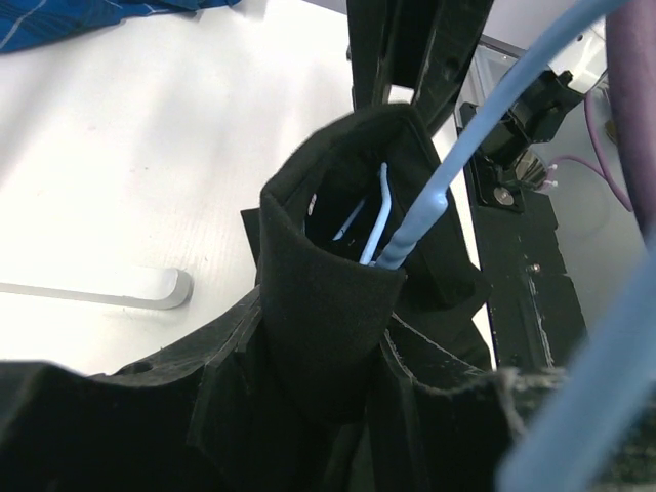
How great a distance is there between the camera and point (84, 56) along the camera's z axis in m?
0.445

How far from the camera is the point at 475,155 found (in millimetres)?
558

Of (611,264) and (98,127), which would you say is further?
(611,264)

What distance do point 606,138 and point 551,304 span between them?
410 mm

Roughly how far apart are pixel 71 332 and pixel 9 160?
180 mm

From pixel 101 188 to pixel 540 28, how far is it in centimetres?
75.8

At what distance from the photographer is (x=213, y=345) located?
88 millimetres

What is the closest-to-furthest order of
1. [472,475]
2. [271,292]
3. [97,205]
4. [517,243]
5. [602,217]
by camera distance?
1. [472,475]
2. [271,292]
3. [97,205]
4. [517,243]
5. [602,217]

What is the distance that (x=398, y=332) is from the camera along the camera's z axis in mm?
99

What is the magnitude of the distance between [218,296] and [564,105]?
43.4 centimetres

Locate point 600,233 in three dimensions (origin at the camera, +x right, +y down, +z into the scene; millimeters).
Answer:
(384, -24, 570)

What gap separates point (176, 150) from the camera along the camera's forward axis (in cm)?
42.3

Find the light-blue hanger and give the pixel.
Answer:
(415, 220)

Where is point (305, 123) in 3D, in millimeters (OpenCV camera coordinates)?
(-33, -158, 501)

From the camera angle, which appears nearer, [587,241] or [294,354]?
[294,354]

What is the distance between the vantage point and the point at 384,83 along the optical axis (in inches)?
8.56

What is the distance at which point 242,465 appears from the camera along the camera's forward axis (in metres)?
0.094

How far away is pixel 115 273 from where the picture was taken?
0.325 meters
